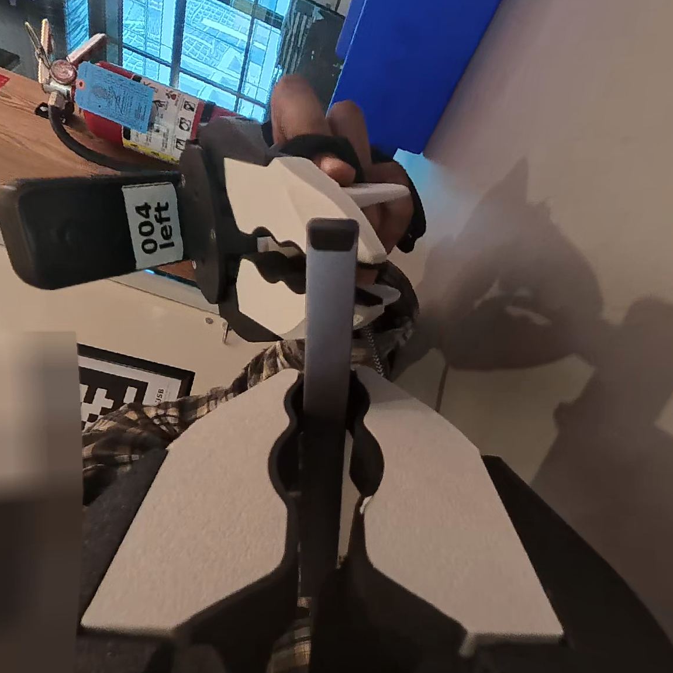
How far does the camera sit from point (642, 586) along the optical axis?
0.132m

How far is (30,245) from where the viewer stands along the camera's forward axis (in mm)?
203

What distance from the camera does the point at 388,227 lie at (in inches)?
9.74

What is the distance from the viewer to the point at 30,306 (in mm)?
2216

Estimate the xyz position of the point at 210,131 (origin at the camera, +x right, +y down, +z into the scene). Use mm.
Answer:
(-54, -82, 214)

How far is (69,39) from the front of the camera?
3346mm

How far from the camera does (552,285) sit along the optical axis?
22.9cm

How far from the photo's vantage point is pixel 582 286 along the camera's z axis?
0.209 metres

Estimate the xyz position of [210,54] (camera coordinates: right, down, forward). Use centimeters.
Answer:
(-105.8, -225.1, 432.3)

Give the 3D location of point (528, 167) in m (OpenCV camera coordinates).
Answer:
(0.109, -0.091, 0.292)

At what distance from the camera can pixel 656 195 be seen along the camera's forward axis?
0.622 ft

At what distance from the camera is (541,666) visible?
5.4 centimetres
